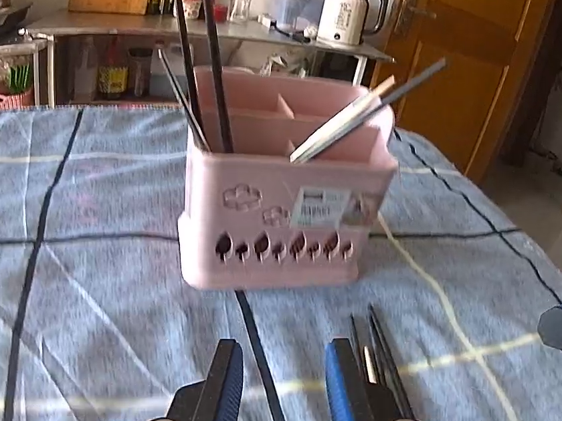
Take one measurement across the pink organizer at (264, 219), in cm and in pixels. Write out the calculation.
True size: about 17.1 cm
Edge pixels: (277, 287), (301, 79)
Size in the image = sqrt((301 - 277)^2 + (287 - 79)^2) = 209 px
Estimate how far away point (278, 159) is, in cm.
25.8
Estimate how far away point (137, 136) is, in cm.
47.6
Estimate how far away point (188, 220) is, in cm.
32.8
